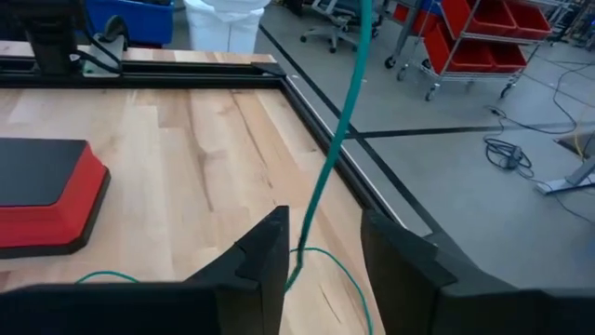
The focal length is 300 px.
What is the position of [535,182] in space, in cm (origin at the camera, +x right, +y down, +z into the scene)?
(156.5, 9.3, 197.5)

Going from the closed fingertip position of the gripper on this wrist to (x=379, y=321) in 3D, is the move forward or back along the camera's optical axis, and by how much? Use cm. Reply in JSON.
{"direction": "forward", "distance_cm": 16.4}

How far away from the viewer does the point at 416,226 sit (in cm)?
145.4

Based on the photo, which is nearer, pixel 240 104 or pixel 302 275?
pixel 302 275

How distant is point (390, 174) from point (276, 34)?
2375 mm

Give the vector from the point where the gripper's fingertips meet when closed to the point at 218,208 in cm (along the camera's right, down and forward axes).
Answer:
(-10.2, 2.7, 23.0)

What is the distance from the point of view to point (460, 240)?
1.439m

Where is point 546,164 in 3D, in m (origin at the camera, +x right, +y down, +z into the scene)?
(1.840, -0.034, 2.217)

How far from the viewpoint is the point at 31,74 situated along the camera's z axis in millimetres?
440

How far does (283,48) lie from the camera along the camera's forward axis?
120.59 inches

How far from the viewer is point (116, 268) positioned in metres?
0.265

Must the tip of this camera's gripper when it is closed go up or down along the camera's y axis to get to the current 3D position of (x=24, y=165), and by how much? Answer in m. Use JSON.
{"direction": "up", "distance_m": 0.022}

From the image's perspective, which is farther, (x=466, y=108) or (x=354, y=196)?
(x=466, y=108)

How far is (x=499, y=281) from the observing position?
0.060 m

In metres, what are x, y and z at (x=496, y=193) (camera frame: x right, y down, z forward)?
(1.199, 0.147, 1.809)

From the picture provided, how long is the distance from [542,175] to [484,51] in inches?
52.08

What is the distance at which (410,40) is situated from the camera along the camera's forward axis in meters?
3.244

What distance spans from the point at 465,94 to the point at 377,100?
3.831ft

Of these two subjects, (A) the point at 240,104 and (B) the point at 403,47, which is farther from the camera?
(B) the point at 403,47

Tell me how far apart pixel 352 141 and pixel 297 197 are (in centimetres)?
161.9

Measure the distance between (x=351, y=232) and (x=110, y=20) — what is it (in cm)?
60.2

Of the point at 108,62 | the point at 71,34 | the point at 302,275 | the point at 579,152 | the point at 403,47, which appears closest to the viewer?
the point at 302,275

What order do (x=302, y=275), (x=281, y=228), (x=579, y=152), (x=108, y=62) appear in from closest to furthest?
(x=281, y=228), (x=302, y=275), (x=108, y=62), (x=579, y=152)

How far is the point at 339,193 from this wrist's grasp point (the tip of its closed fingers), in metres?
0.293

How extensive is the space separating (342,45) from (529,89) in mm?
2291

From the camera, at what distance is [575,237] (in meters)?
1.620

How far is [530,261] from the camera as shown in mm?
1419
